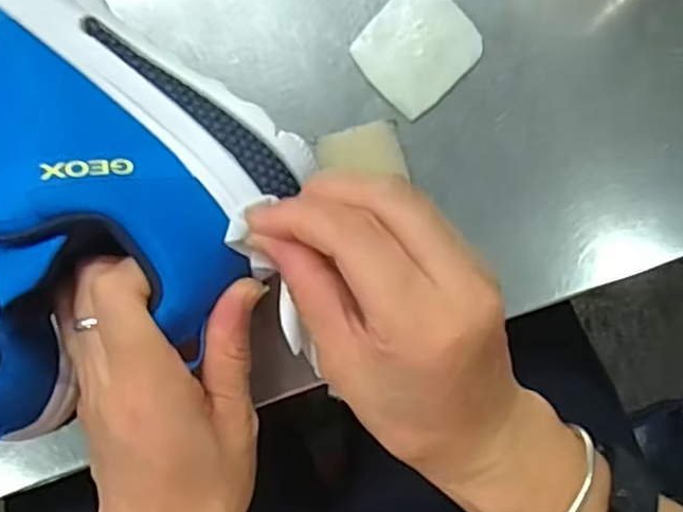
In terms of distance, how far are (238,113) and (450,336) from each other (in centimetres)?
11.8

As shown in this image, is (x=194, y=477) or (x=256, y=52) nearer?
(x=194, y=477)

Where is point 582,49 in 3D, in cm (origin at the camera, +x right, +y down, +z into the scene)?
(11.4, -9.8, 32.6)

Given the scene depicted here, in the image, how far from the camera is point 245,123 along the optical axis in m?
0.264

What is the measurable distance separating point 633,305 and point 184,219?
3.139 feet

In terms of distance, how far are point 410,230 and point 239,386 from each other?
9.6 centimetres

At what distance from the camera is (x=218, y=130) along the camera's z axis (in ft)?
0.858

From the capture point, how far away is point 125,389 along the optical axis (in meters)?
0.245

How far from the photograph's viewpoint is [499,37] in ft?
1.065

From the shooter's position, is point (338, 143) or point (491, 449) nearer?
point (491, 449)

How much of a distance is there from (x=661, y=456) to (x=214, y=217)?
0.539 meters

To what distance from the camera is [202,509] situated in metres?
0.257

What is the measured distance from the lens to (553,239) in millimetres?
338

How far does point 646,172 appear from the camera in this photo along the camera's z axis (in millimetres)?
330

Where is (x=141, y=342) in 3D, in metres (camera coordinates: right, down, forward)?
(-0.069, 0.030, 0.244)

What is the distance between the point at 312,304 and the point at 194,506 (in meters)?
0.087

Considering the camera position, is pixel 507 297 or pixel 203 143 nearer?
pixel 203 143

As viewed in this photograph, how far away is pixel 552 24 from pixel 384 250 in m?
0.167

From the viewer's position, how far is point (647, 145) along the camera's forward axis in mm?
329

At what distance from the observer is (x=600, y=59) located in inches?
12.84

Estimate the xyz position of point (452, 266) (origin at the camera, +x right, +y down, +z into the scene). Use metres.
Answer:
(0.037, 0.003, 0.230)
